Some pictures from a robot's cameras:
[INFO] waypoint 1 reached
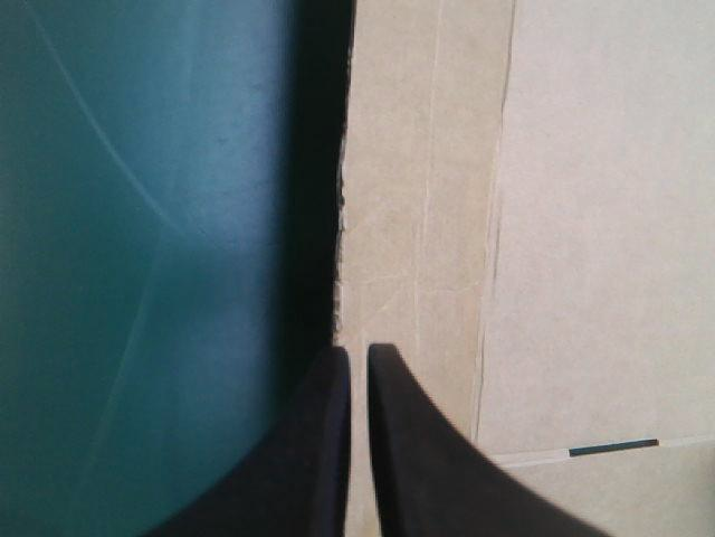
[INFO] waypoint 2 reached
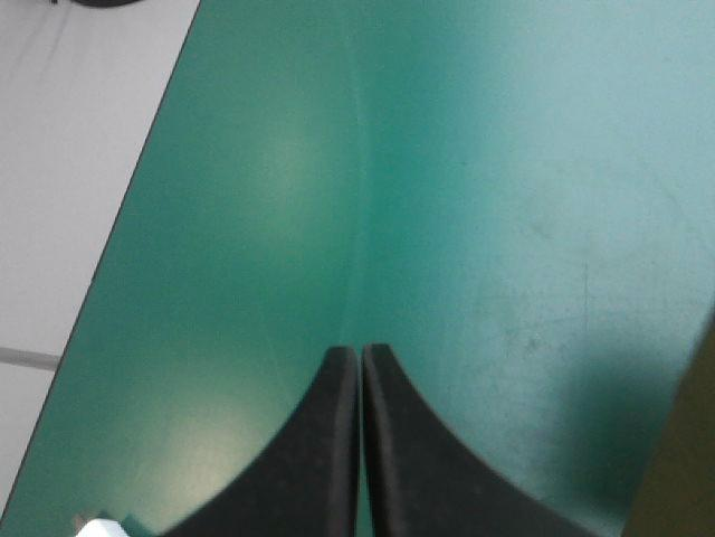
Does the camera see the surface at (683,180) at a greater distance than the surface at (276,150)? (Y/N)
N.
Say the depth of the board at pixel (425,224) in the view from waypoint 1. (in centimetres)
I'd estimate 23.1 centimetres.
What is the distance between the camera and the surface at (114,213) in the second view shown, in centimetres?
44.4 centimetres or so.
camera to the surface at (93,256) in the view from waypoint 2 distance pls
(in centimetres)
Maybe 43.3 centimetres.
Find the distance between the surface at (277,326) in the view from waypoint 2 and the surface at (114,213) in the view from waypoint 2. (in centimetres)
Roughly 17.1 centimetres in a straight line.
